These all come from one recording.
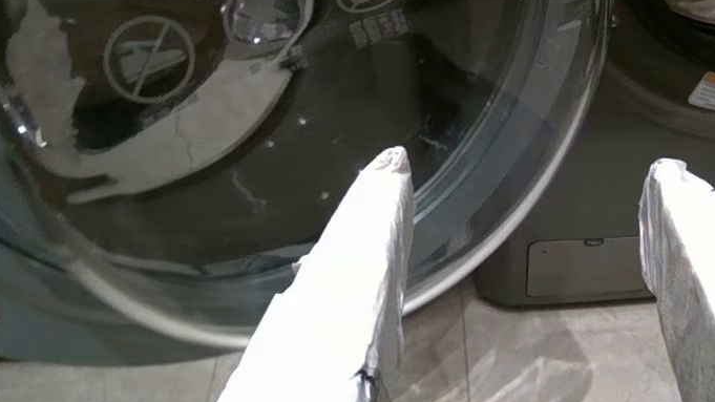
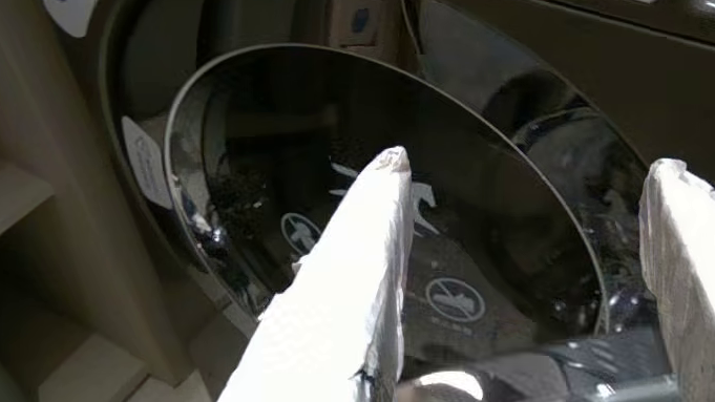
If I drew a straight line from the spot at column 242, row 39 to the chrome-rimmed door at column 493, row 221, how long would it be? 21.5 cm
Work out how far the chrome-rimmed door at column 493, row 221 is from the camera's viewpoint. 46.9 cm
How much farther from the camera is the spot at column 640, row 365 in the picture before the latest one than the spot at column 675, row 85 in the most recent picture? 50.6 cm
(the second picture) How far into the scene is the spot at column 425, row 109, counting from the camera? 43.4 cm
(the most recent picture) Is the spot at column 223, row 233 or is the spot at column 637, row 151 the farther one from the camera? The spot at column 223, row 233
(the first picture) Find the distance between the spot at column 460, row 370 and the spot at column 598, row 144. 35.7 cm
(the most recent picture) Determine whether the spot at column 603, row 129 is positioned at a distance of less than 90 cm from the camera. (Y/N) Y
